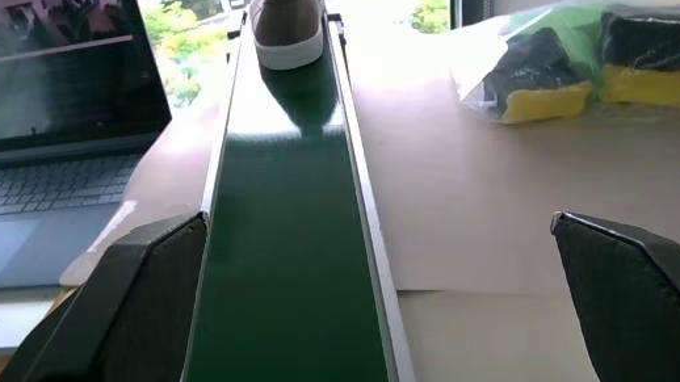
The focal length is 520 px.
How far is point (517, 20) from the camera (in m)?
0.431
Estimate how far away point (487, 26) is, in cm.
48.4
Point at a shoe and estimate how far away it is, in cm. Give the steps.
Pixel: (289, 13)
Edge pixels: (251, 24), (323, 3)
Span in the image = √((323 - 251)² + (24 - 3)²) = 75 px
Physical span ≈ 5.8 cm
Depth = focal length · physical span / span in the image = 520 · 5.8 / 75 = 40.2 cm
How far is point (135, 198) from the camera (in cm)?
35.6
